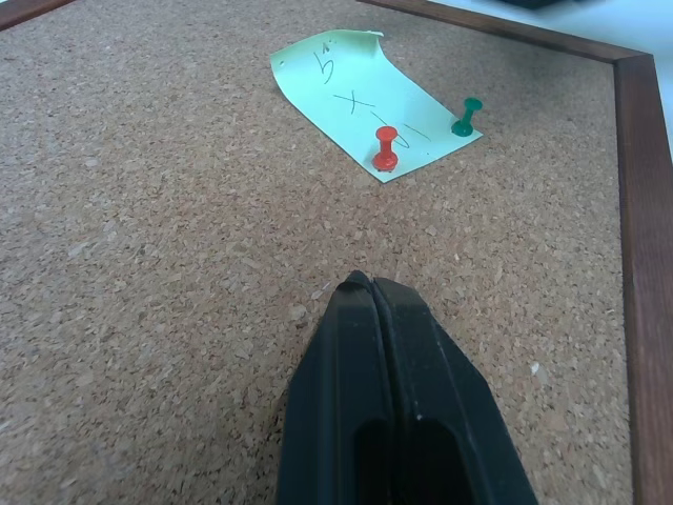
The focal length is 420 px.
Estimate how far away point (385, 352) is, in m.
0.07
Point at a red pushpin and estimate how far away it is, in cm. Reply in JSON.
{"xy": [386, 146], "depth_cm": 13.3}
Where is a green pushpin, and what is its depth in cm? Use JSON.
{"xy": [467, 118], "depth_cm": 15.2}
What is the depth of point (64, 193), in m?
0.12
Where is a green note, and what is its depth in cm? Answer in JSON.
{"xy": [368, 99], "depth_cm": 16.6}
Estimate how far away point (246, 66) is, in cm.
17.6
